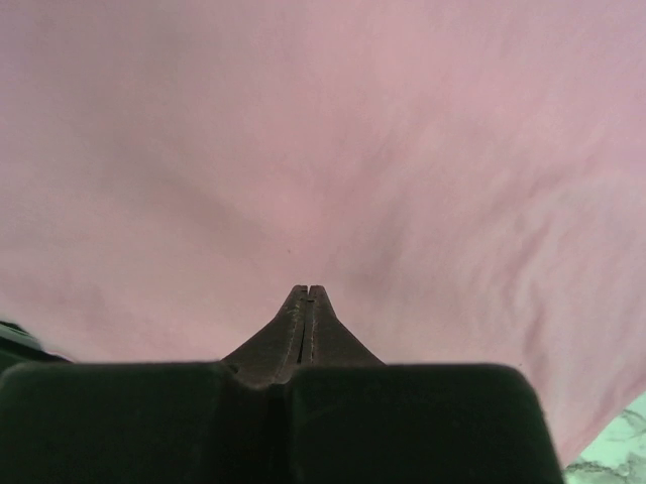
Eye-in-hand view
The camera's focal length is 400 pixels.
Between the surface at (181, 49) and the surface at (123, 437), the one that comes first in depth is the surface at (123, 437).
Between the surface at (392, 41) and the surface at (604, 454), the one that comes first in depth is the surface at (392, 41).
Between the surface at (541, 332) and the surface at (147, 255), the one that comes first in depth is the surface at (147, 255).
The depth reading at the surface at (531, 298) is 230 millimeters.
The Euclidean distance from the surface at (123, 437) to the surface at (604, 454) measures 368 millimeters.
